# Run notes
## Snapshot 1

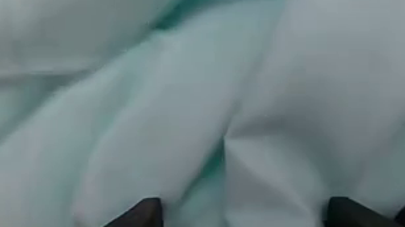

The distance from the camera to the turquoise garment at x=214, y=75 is 11.5 centimetres.
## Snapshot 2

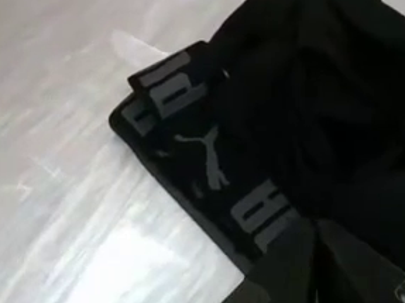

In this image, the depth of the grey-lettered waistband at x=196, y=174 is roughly 21.2 centimetres.
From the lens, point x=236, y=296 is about 6.9 centimetres away.
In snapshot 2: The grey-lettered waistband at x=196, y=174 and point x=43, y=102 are 9.0 centimetres apart.
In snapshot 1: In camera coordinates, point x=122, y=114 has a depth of 12.0 centimetres.
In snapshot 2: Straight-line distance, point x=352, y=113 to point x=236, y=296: 17.5 centimetres.
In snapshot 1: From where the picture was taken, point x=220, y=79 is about 11.4 centimetres away.
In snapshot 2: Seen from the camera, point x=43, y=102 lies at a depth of 24.4 centimetres.
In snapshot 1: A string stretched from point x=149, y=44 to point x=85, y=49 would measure 2.0 centimetres.
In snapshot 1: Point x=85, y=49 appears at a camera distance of 12.8 centimetres.
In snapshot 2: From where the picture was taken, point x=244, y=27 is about 23.8 centimetres away.
